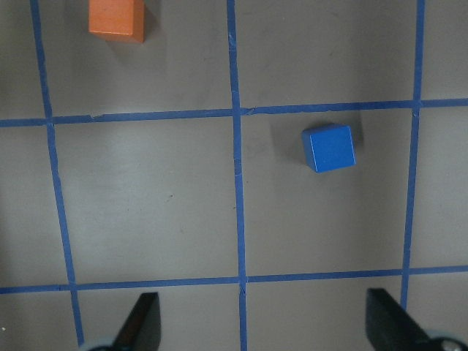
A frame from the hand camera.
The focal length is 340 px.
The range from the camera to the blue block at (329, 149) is 16.1 inches.
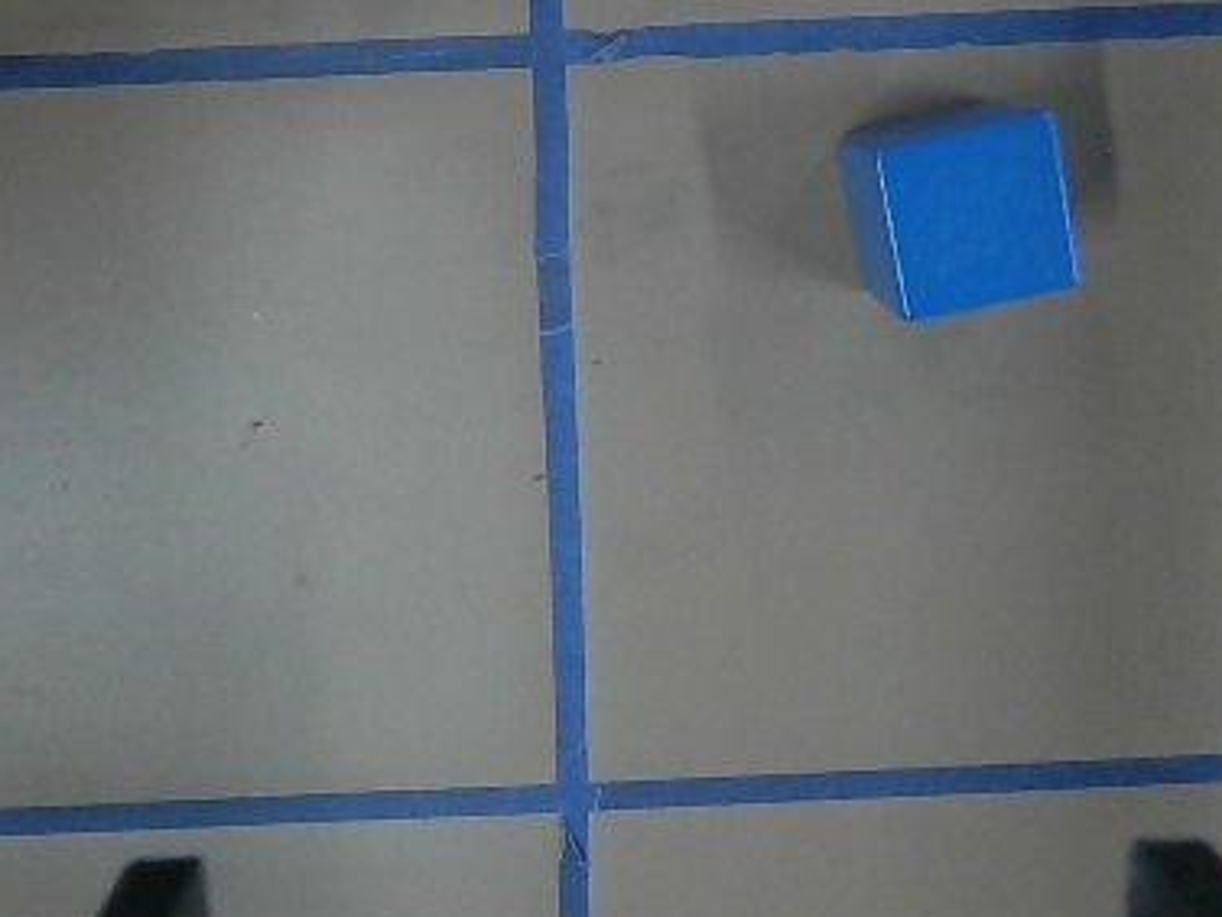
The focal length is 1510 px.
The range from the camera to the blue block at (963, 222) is 16.0 inches.
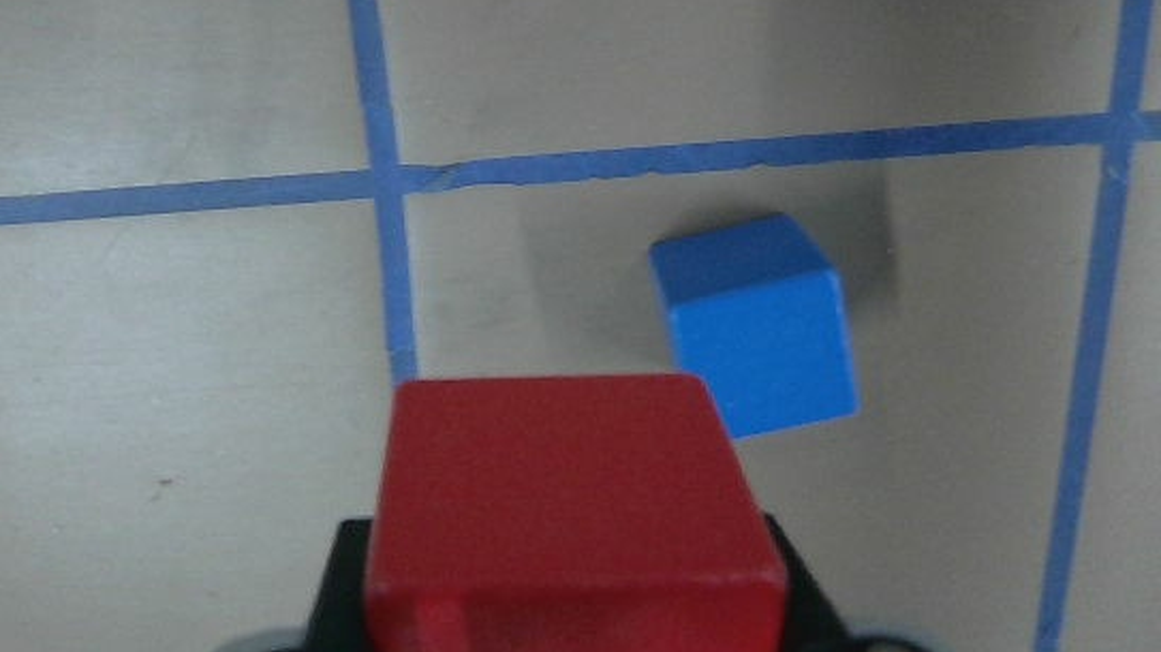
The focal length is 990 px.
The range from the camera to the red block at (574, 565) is 4.7 inches.
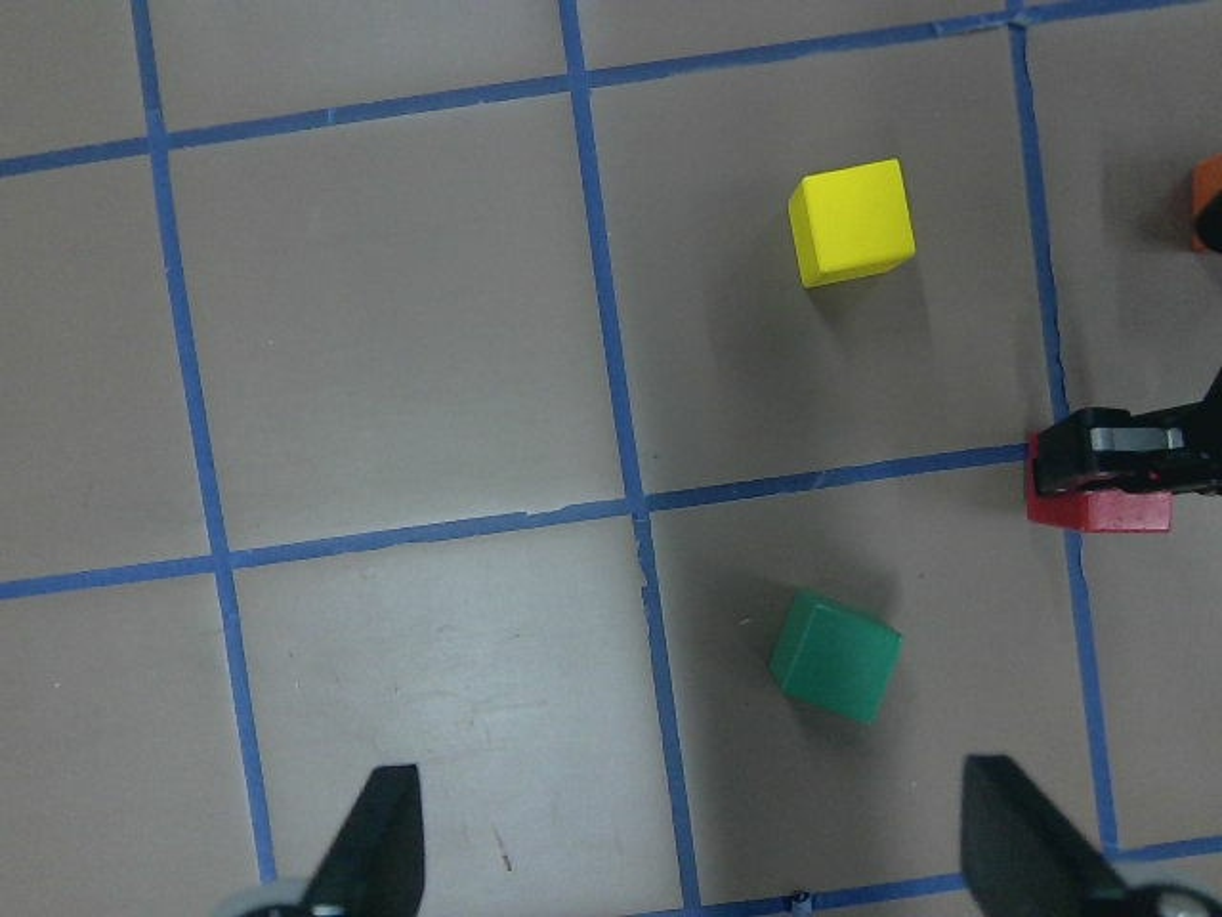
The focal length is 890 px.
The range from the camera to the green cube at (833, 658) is 17.6 inches.
